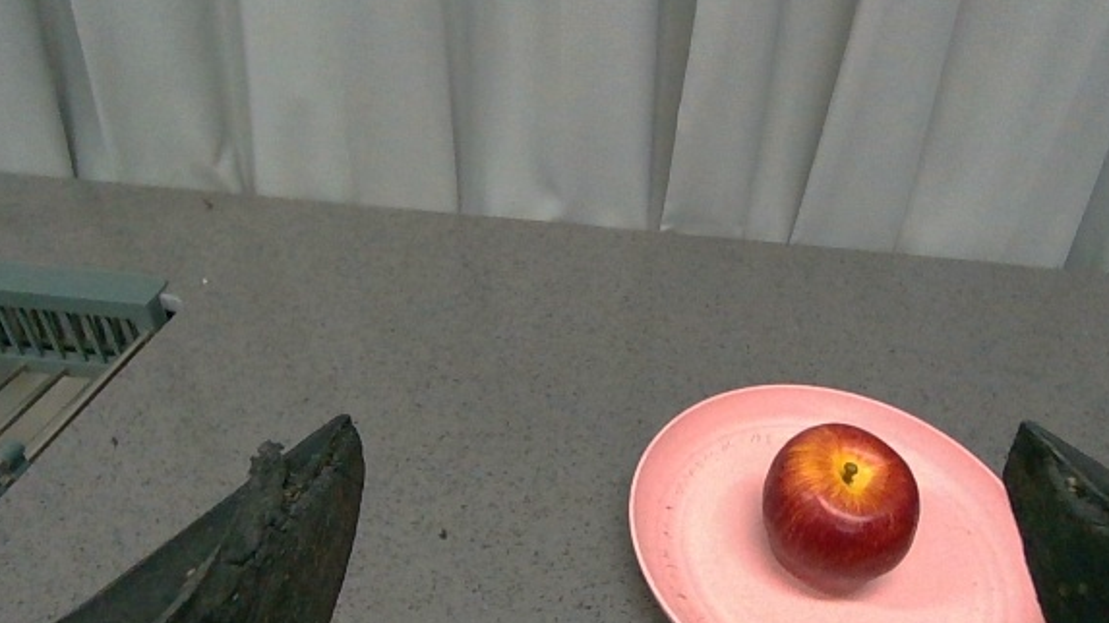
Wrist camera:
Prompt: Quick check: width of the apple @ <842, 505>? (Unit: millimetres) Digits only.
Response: 77

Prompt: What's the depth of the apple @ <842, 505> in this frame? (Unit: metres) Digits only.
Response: 0.382

